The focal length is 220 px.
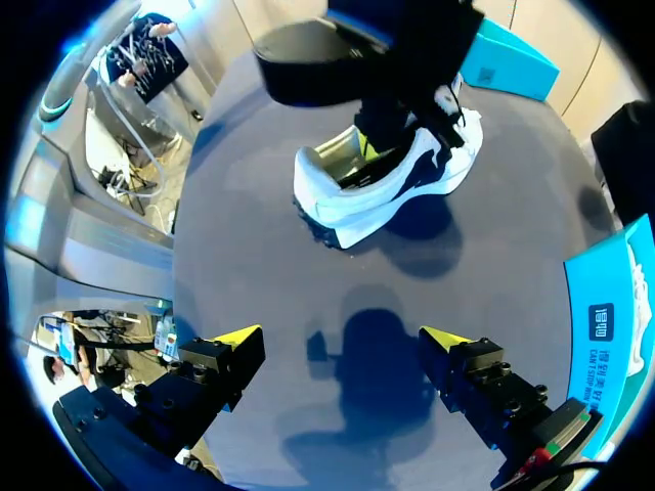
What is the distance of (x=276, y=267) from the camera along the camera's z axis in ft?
0.868

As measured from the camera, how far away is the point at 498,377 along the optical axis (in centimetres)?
5.1

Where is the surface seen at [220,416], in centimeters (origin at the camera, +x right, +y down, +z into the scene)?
(-18.7, 25.7, 22.0)

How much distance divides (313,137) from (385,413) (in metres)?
0.406

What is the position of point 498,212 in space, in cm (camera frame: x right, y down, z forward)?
(22.1, -5.5, 24.0)

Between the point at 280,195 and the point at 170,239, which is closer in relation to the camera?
the point at 280,195

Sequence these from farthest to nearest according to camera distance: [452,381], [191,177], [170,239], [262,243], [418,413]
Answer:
1. [170,239]
2. [191,177]
3. [262,243]
4. [418,413]
5. [452,381]

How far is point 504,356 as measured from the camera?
19.4cm

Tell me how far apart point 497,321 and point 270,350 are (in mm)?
289

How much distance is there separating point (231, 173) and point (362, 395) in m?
0.386

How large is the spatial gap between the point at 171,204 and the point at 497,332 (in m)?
2.051

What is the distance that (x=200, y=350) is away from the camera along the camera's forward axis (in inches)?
2.49

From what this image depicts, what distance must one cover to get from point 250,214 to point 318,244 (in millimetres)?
118

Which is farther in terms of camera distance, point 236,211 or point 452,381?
point 236,211

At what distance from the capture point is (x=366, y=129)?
0.166m

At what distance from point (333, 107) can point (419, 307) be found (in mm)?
351

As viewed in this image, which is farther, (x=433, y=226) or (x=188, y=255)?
(x=188, y=255)

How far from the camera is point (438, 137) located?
106 mm

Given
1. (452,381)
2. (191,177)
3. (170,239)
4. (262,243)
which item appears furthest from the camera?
(170,239)

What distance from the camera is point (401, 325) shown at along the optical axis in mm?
227

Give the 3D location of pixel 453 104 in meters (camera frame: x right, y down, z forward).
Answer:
(0.071, -0.092, 0.098)

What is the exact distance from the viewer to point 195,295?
27.3 cm

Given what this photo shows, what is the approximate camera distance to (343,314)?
239 mm
